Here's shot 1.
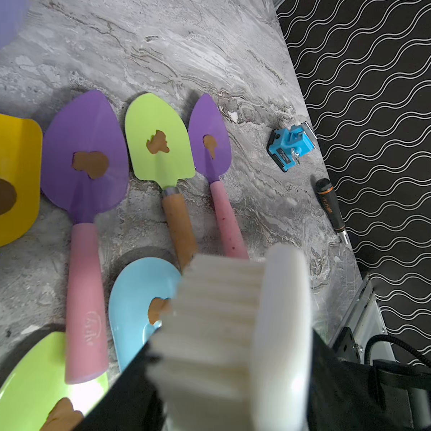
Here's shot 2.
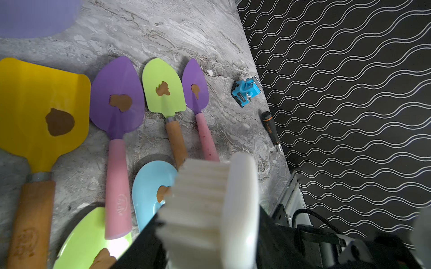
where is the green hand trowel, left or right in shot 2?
left
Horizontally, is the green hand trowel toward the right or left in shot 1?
left
